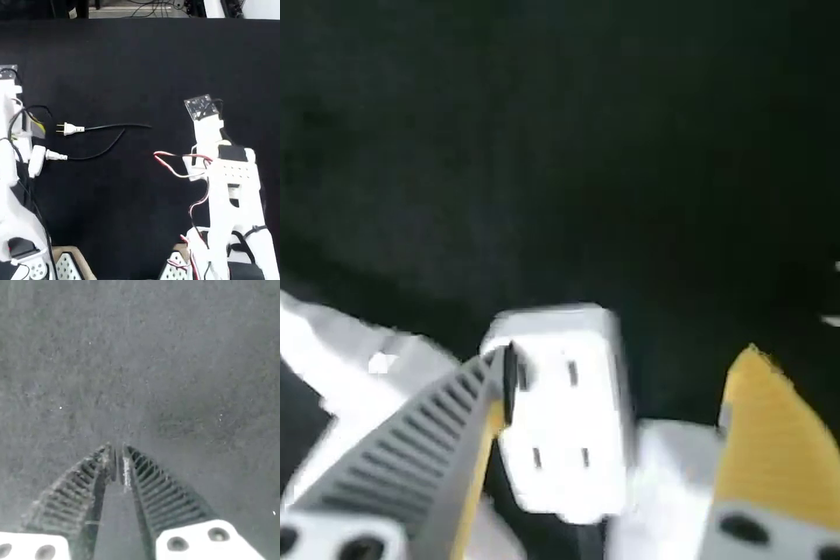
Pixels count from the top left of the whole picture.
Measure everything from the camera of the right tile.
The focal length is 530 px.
the white outlet block at column 558, row 422 further than 50 mm from cam
Answer yes or no.
yes
the spot at column 542, row 313 further than 51 mm from cam
Answer yes or no.
yes
the spot at column 431, row 313 further than 200 mm from cam
Answer yes or no.
no
the spot at column 765, row 62 further than 70 mm from cam
Answer yes or no.
yes
the spot at column 763, row 403 further than 70 mm from cam
Answer yes or no.
yes
the spot at column 434, row 502 further than 100 mm from cam
Answer yes or no.
no
Find the depth of the spot at column 439, row 251. A rough figure will do.
120 mm
Depth reading at the spot at column 370, row 281? A rough figure will do.
122 mm
